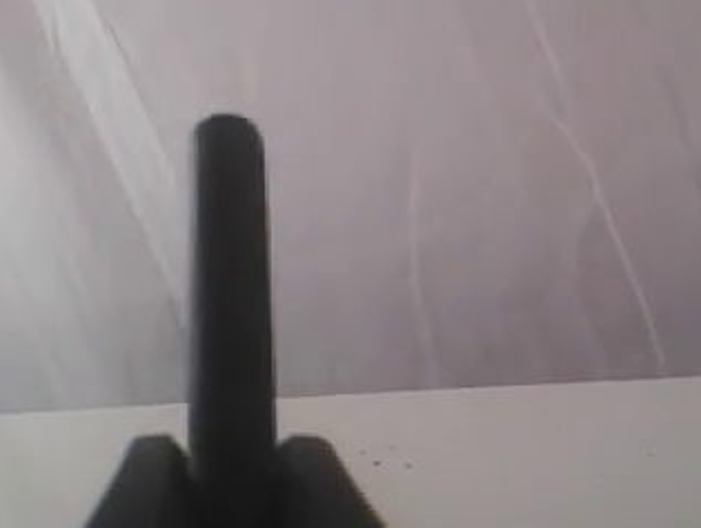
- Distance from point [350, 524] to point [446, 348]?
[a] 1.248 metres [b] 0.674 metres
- b
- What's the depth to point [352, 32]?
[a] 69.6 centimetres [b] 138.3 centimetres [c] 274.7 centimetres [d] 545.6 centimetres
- a
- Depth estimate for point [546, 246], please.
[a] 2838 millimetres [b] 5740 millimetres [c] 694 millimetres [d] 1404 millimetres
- c
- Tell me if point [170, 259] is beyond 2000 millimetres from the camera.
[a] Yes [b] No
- b
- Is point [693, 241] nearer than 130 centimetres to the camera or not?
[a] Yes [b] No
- a
